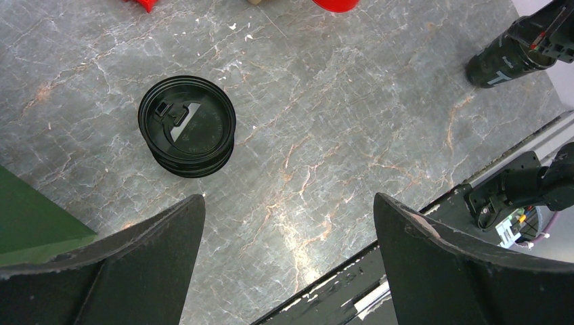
How should I move, left or right, to get my gripper in line with the green block near (42, 233)? left
How far must the end effector move forward until its tips are level with the green block near (42, 233) in centimetres? Digits only. 1.4
How far past the fingertips, in the pointing direction, is the lid near (186, 113) in centimetres? Digits only. 15.0
Do we move right or left to line up with the lid near (186, 113)? left
